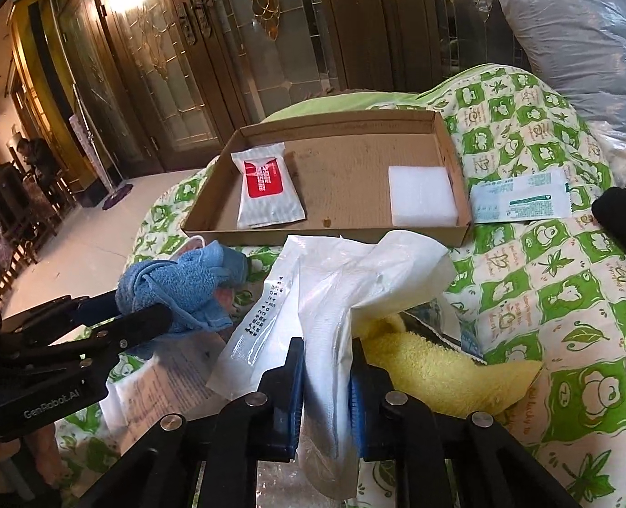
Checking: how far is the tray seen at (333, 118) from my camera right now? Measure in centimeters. About 36.8 cm
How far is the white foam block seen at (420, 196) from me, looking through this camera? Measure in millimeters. About 271 mm
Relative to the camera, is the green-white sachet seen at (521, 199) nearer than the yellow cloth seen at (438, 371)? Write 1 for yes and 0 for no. 0
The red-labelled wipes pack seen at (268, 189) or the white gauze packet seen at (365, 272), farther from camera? The red-labelled wipes pack
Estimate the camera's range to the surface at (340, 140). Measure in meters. About 0.376 m
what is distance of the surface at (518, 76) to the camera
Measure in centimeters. About 26.1 cm
